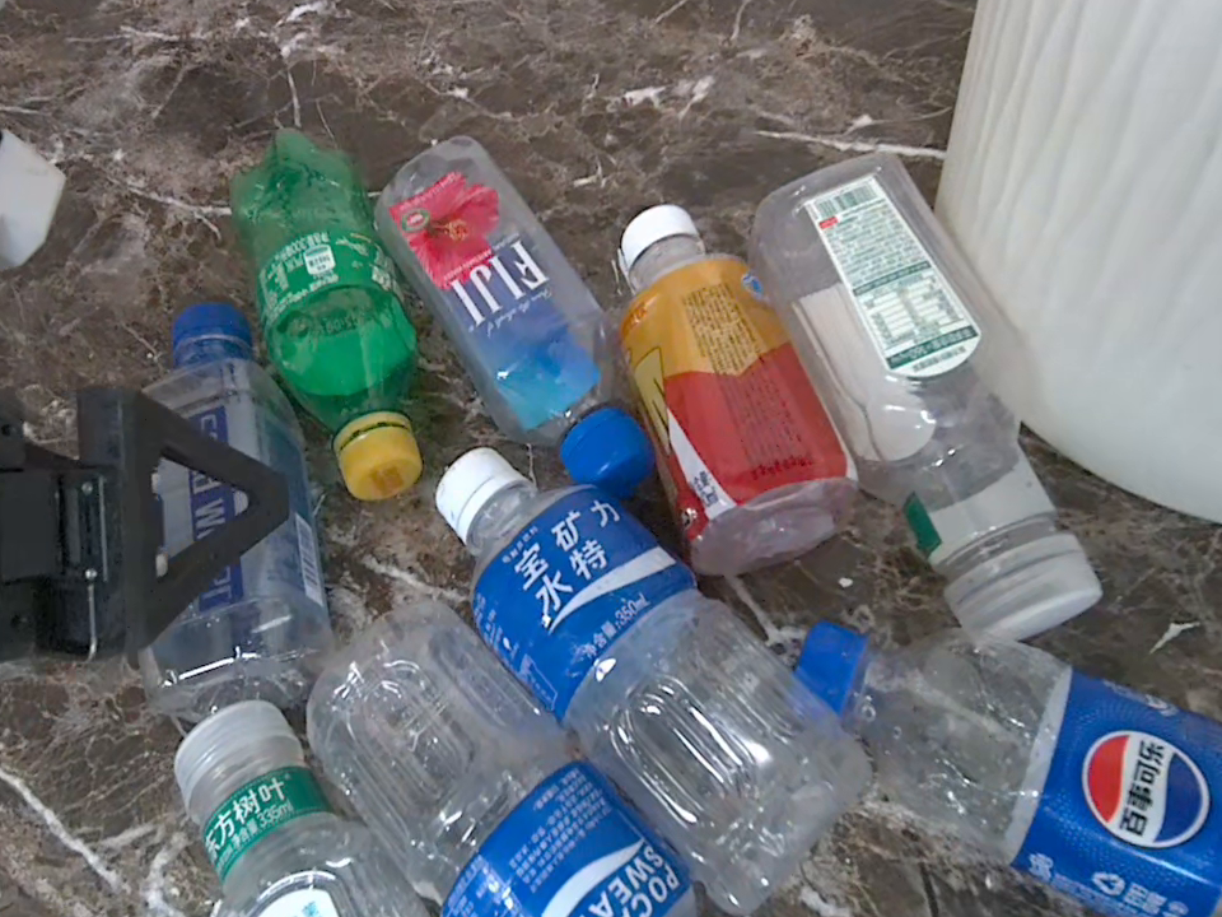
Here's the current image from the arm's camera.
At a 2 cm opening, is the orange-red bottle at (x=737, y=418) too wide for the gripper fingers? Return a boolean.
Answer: true
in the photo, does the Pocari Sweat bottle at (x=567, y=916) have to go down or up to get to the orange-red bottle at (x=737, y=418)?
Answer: up
